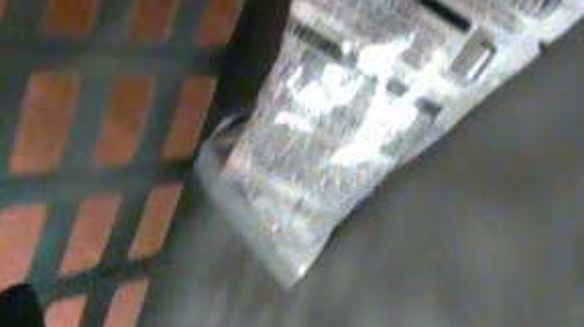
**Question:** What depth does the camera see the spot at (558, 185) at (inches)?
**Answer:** 6.2

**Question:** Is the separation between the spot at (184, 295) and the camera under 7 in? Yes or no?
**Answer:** no

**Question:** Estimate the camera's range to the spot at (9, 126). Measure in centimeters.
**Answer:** 15.0

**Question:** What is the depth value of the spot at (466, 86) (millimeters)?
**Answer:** 152

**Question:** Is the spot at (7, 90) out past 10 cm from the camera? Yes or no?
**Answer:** yes

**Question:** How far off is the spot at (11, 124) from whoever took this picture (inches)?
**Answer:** 5.9

